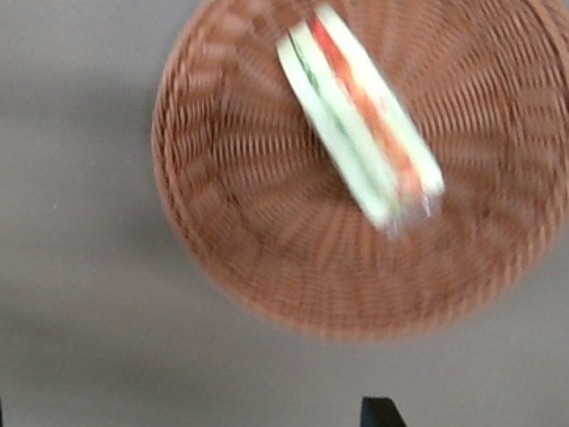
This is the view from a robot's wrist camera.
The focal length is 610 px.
Prompt: Versus the basket seen at (228, 218), is the sandwich seen at (359, 118) further right or further left in the image?
Response: right

Prompt: To place the sandwich seen at (359, 118) at the basket seen at (228, 218), would a person move it down or up in the picture?
Response: down

